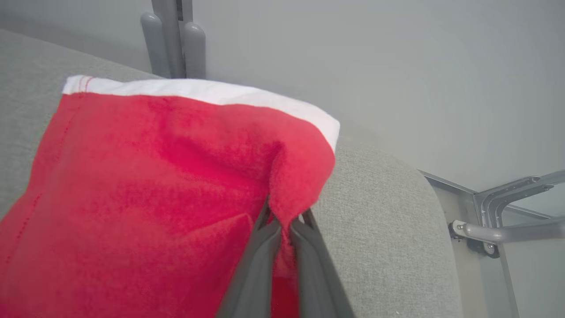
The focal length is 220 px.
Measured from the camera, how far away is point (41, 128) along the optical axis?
6.13 inches

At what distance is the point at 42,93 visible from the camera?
6.52 inches

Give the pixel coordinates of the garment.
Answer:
[155, 176]
